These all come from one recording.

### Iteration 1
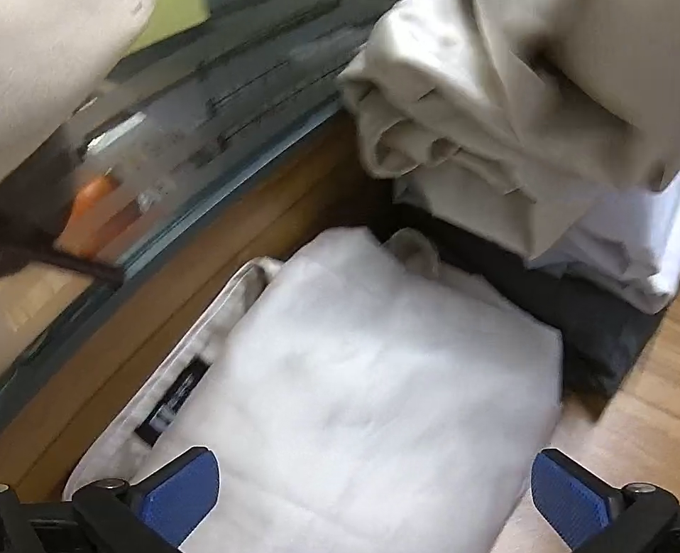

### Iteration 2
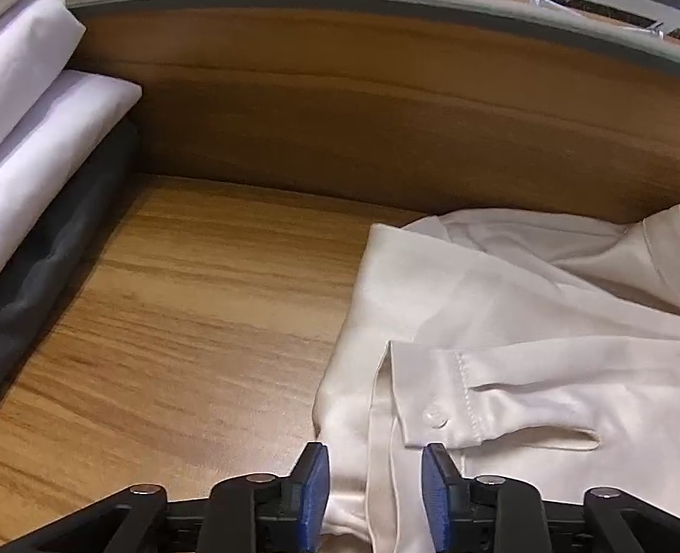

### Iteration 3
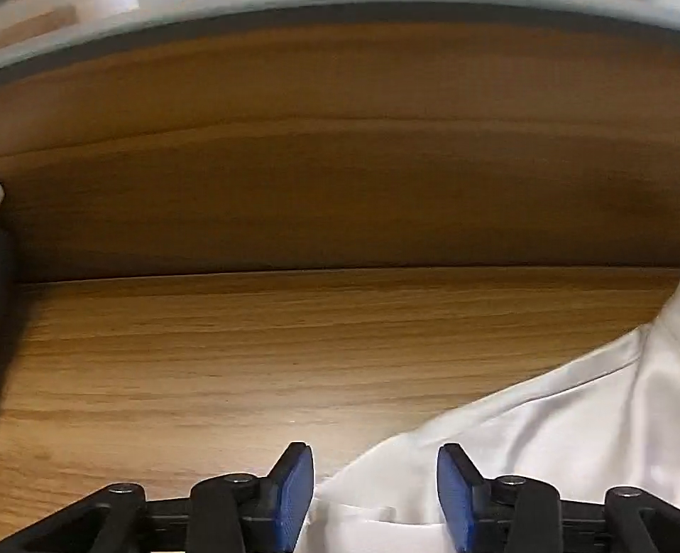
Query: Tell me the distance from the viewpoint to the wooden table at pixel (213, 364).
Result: about 25.2 centimeters
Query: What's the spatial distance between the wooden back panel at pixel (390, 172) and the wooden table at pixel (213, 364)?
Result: about 12.3 centimeters
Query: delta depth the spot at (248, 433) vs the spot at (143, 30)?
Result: about 3.4 centimeters
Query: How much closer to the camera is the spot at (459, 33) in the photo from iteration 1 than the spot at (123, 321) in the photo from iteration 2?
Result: 5.3 centimeters
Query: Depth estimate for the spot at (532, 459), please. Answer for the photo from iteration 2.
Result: about 19.3 centimeters
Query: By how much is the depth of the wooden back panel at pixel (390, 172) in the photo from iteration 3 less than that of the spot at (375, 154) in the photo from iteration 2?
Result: 8.5 centimeters
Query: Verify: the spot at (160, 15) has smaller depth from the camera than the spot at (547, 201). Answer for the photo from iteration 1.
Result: yep
